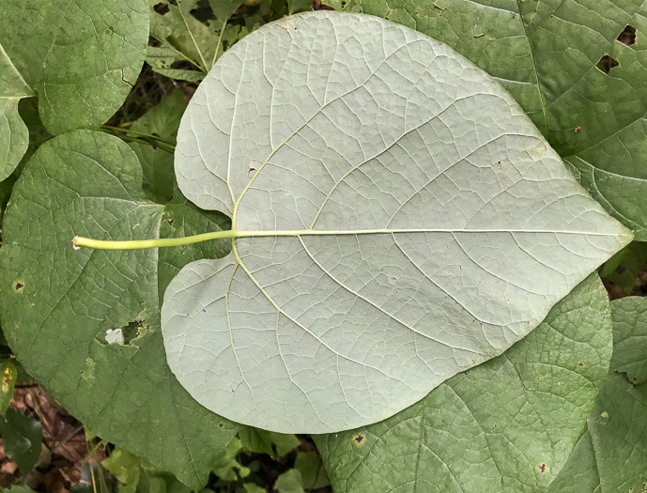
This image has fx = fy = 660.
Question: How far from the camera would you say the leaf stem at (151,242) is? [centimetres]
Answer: 22.3 cm.

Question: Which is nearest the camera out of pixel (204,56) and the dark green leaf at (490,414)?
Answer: the dark green leaf at (490,414)

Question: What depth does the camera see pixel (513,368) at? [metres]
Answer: Maybe 0.256 m.

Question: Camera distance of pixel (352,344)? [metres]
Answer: It's 0.250 m away.

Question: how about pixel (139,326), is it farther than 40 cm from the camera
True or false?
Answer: False

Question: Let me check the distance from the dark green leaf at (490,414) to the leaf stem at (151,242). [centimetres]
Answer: Roughly 14.5 cm.

